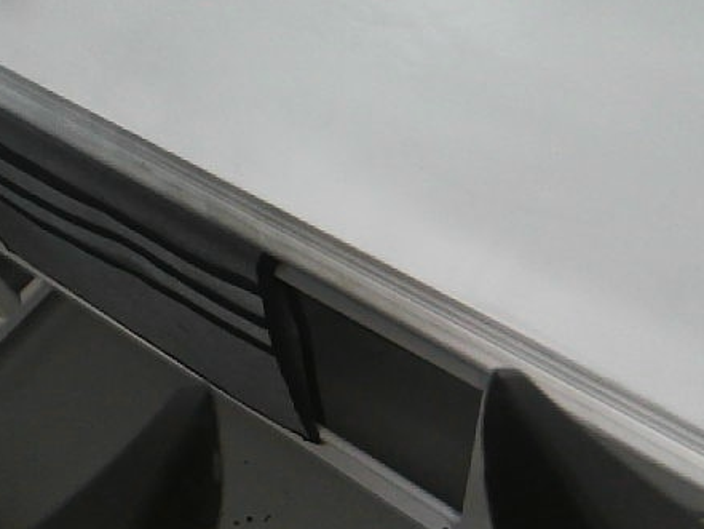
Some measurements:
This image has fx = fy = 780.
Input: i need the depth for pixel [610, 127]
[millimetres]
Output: 243 millimetres.
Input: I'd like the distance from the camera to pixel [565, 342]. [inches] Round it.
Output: 11 inches.
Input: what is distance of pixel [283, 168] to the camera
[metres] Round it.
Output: 0.31 metres.
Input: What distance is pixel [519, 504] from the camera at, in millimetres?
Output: 99 millimetres.
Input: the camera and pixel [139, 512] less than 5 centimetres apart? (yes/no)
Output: No.
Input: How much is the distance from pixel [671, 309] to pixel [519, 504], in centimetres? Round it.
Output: 17 centimetres.
